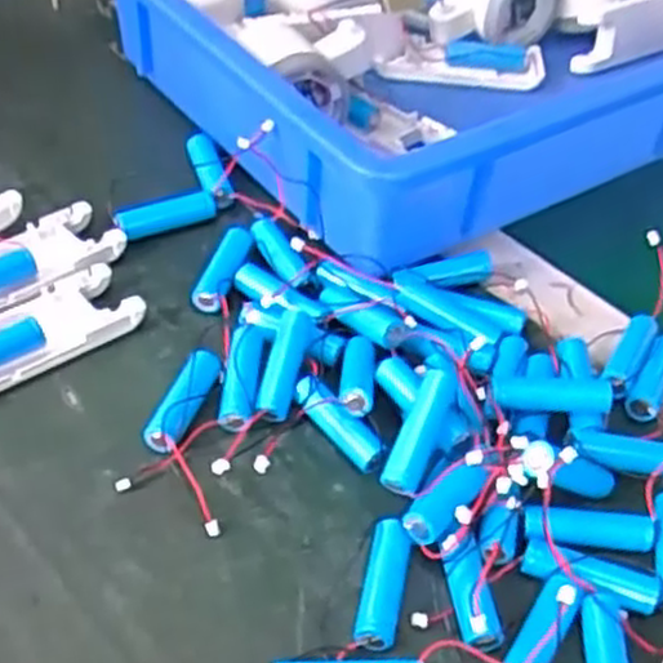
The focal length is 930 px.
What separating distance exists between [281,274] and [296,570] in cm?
15.3

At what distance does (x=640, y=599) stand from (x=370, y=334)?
0.524 feet

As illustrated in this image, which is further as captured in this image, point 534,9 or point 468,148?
point 534,9

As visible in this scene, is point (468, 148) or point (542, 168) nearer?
point (468, 148)

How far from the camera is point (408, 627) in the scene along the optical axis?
1.076 feet

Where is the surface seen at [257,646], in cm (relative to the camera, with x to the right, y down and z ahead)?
(-2.6, 11.2, 31.9)

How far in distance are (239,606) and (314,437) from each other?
0.091 metres

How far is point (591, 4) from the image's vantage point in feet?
2.045

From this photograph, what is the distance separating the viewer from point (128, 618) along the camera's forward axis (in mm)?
324

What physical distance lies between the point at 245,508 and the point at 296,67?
0.769ft

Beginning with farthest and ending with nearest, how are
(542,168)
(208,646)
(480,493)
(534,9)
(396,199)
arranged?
(534,9) > (542,168) > (396,199) > (480,493) > (208,646)

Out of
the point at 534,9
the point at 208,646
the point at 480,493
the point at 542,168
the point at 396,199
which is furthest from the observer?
the point at 534,9

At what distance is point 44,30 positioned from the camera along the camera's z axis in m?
0.605

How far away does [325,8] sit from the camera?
55.9 centimetres

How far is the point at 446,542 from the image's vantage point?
0.335m

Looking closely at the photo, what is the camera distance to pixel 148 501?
364 mm

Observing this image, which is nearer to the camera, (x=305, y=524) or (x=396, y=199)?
(x=305, y=524)

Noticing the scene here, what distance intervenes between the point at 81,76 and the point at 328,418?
0.304 metres

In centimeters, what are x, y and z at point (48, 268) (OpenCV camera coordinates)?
(-13.5, -2.9, 45.0)

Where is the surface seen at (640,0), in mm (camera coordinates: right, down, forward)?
(192, -203, 606)

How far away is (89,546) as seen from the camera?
348 millimetres

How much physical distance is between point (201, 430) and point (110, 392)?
0.160 feet

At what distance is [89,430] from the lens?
38.9cm
